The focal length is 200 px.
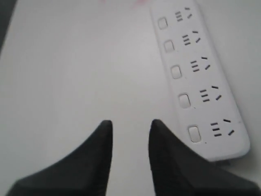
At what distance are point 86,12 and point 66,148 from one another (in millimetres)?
296

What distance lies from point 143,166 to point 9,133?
323 mm

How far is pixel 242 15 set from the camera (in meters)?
0.294

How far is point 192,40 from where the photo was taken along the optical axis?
279mm

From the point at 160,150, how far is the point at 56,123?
34.2 centimetres

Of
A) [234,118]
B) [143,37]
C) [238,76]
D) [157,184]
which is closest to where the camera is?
[157,184]

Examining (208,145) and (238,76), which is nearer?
(208,145)

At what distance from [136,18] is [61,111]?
9.13 inches

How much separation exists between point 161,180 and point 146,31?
1.016ft

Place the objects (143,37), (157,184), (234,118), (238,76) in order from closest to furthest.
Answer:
(157,184) → (234,118) → (238,76) → (143,37)

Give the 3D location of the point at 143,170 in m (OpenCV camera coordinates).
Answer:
(0.020, 0.115, 0.288)

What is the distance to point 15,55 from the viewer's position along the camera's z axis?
0.526 metres

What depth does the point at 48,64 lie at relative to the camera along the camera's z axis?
1.499 ft

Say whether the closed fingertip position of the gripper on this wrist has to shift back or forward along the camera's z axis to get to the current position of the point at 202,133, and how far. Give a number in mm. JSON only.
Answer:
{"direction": "forward", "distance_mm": 115}

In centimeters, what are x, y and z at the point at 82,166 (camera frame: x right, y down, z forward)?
(-1.6, 2.6, 6.8)

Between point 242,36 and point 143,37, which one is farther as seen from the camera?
point 143,37

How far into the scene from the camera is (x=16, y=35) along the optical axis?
554mm

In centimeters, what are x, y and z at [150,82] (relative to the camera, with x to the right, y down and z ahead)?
(3.3, -1.0, 32.7)

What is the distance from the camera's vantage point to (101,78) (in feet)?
1.238

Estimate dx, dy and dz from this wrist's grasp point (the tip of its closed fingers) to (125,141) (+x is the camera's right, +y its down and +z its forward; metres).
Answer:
(-0.009, 0.050, 0.195)

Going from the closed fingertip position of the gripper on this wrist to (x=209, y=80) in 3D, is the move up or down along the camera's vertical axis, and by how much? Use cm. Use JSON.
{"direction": "up", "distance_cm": 4.3}

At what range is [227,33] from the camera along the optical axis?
294mm

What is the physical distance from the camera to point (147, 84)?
0.328m

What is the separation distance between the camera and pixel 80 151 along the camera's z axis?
0.262 feet

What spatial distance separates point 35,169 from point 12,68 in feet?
0.887

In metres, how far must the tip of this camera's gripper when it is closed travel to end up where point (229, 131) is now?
0.151

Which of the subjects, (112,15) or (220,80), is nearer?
(220,80)
